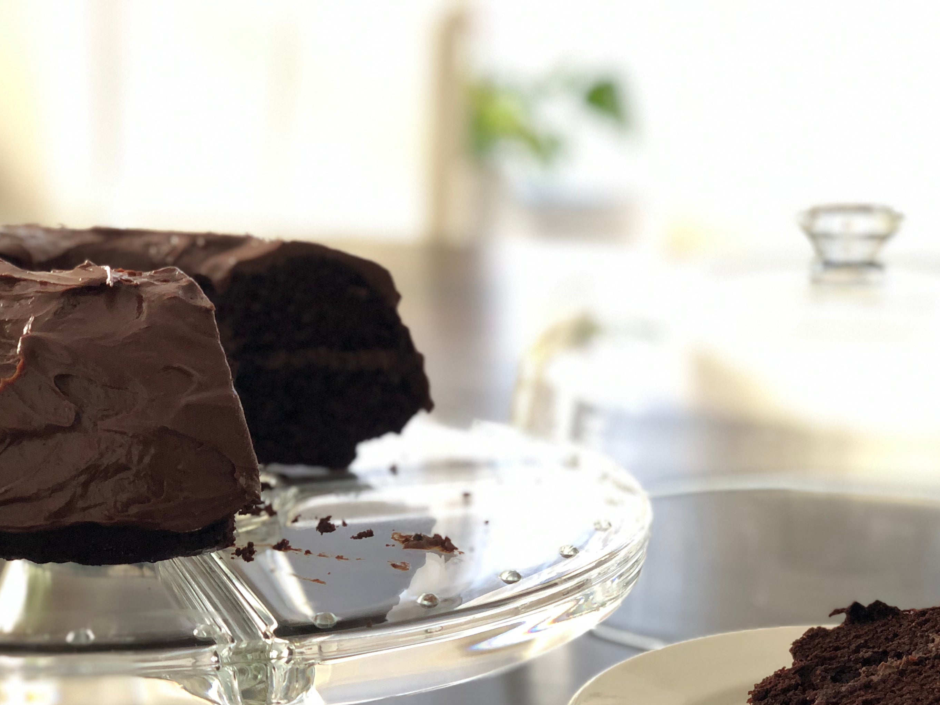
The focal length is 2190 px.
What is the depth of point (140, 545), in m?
0.778
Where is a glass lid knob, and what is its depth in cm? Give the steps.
Position in the image: (848, 241)
Endpoints: (814, 258), (903, 214)
Apparent size = √((903 - 814)² + (258 - 214)²) = 99 px
Physical size ≈ 4.5 cm
Distance = focal length · physical size / apparent size = 2190 · 4.5 / 99 = 99.5 cm
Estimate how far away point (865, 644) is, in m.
0.735
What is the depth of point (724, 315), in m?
1.072
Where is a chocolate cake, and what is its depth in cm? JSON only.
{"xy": [90, 386], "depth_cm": 75.5}
